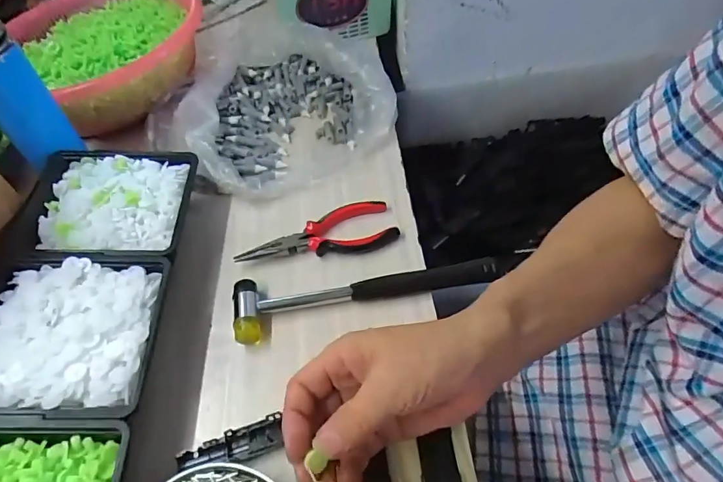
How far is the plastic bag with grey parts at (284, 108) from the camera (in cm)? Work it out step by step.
Edge pixels: (173, 115), (396, 115)
True size across the view: about 28.7 cm
Size in the image = 396 - 173 = 223 px
Focal length: about 460 px
Depth = focal length * true size / size in the image = 460 * 28.7 / 223 = 59.2 cm
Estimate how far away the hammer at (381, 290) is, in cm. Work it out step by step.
Edge pixels: (233, 287), (526, 258)
True size across the view: about 26.3 cm
Size in the image = sqrt((526 - 233)^2 + (287 - 258)^2) = 294 px
Depth = focal length * true size / size in the image = 460 * 26.3 / 294 = 41.1 cm
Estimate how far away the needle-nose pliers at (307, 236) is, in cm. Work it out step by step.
Edge pixels: (233, 258), (399, 231)
True size across the view: about 16.9 cm
Size in the image = sqrt((399 - 233)^2 + (258 - 231)^2) = 168 px
Depth = focal length * true size / size in the image = 460 * 16.9 / 168 = 46.3 cm
